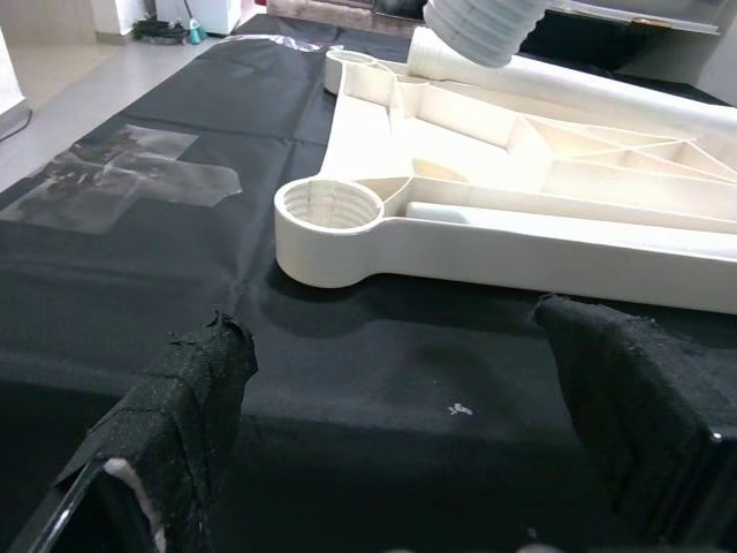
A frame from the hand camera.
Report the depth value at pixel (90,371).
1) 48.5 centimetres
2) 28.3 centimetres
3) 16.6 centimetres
3

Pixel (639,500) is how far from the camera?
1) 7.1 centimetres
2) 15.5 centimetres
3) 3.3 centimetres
1

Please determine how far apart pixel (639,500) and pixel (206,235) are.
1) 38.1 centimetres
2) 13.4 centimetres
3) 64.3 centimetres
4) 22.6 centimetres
4

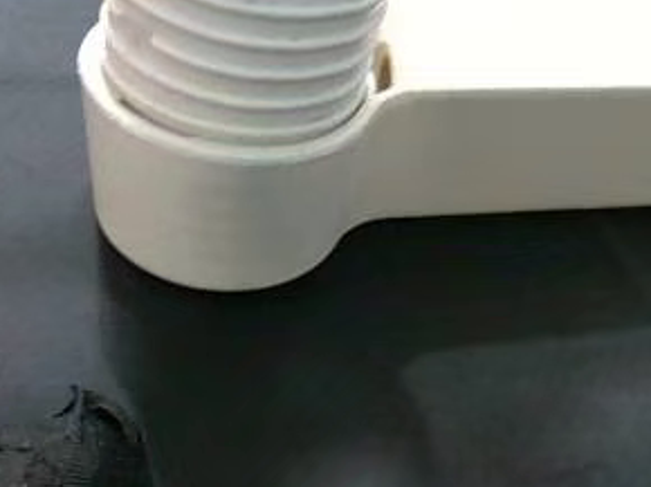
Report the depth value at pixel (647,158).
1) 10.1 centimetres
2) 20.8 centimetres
2

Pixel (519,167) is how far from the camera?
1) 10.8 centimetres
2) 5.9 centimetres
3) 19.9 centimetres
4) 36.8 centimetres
3

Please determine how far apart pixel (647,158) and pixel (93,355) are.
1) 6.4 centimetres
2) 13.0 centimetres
2

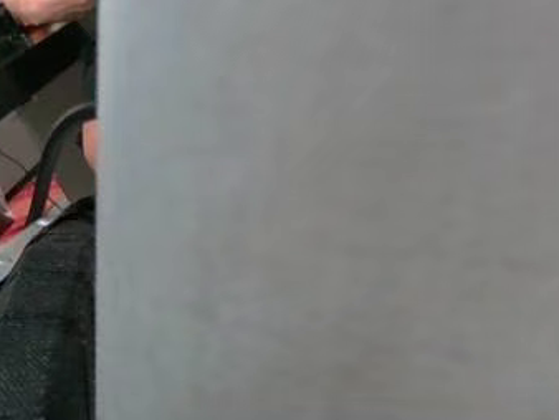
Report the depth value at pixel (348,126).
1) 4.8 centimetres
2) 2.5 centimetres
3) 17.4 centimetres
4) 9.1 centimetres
1

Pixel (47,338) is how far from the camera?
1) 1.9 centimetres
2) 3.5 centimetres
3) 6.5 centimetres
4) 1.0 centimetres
3

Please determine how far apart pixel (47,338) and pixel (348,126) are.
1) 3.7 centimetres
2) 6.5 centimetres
1

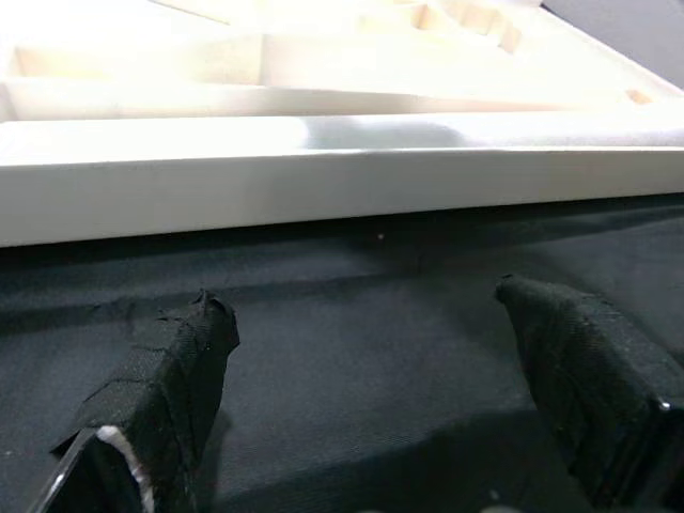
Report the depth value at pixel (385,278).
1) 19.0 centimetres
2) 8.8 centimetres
1

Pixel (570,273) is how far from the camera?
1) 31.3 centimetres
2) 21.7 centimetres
2

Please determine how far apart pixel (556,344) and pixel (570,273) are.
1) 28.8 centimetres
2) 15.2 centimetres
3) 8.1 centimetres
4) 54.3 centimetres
2

